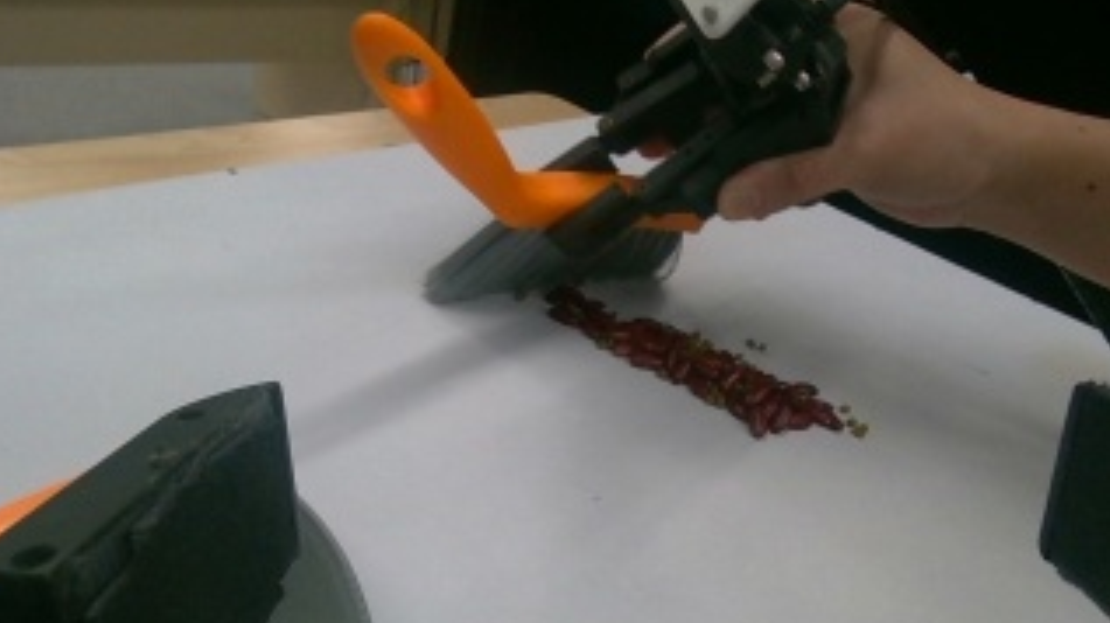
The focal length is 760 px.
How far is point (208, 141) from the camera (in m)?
0.462
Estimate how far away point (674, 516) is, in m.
0.276
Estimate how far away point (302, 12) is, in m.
1.499
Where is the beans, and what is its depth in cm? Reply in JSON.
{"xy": [705, 372], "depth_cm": 35.9}
